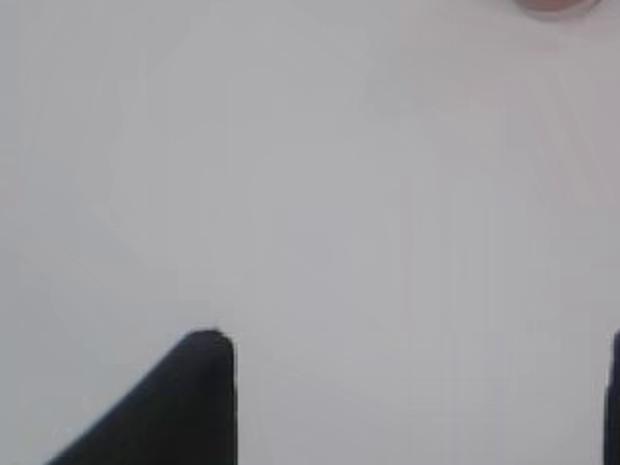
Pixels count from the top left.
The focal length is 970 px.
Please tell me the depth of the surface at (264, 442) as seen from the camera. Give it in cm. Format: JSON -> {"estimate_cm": 46.2}
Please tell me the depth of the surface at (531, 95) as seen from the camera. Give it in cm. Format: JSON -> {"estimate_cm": 45.1}
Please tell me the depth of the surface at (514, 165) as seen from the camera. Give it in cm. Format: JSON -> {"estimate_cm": 44.8}
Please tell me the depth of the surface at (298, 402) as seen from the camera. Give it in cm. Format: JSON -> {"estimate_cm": 46.0}
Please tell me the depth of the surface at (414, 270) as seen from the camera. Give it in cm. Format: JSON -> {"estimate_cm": 45.4}
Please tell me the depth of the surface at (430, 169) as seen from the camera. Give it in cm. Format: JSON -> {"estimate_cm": 46.0}
